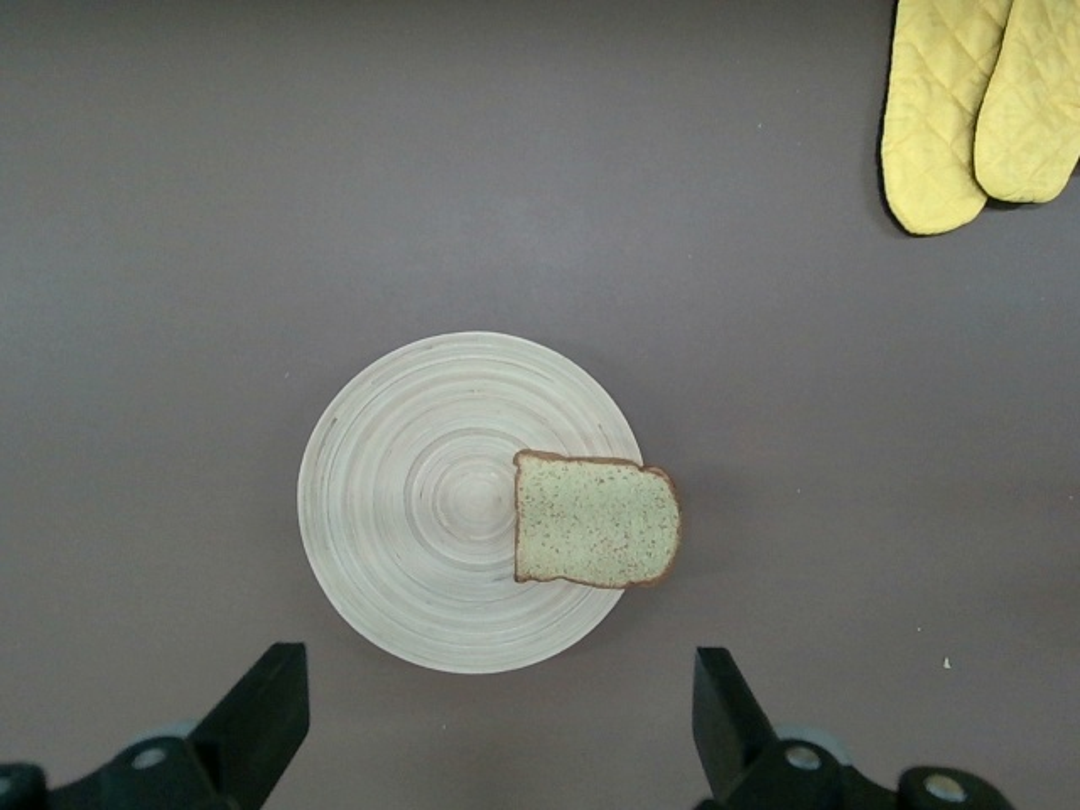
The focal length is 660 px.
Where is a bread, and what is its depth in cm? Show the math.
Location: (598, 518)
Edge pixels: (516, 515), (681, 527)
Span in pixels = √((681 − 516)² + (527 − 515)²) = 165 px
Physical span ≈ 14.0 cm
Distance = focal length × physical span / span in pixels = 660 × 14.0 / 165 = 56.0 cm
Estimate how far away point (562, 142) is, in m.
0.56
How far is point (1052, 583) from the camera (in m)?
0.60
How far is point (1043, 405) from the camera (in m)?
0.59
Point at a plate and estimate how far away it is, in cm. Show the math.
Location: (407, 471)
Edge pixels: (439, 668), (490, 332)
Span in pixels = √((490 − 439)² + (668 − 332)²) = 340 px
Physical span ≈ 29.7 cm
Distance = focal length × physical span / span in pixels = 660 × 29.7 / 340 = 57.7 cm
